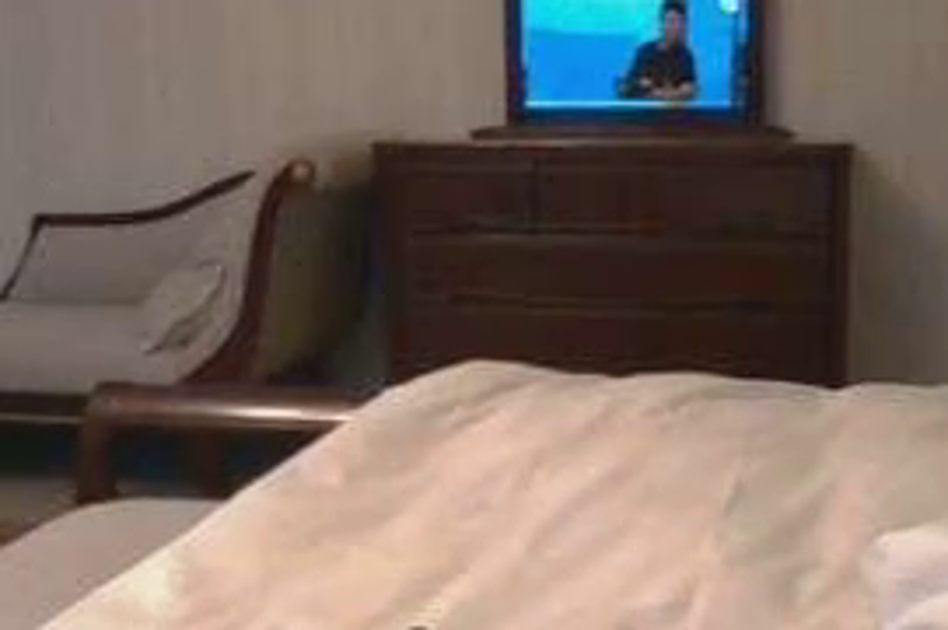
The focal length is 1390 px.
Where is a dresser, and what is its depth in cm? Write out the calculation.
Position in the image: (606, 253)
Opposite edges: (377, 254), (843, 261)
Apparent span = sqrt((843 - 377)^2 + (261 - 254)^2) = 466 px
Physical span: about 111.3 cm
Depth = focal length * physical span / apparent span = 1390 * 111.3 / 466 = 332.0 cm
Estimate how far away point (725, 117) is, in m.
3.648
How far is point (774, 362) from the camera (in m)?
3.281
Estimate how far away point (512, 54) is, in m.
3.649
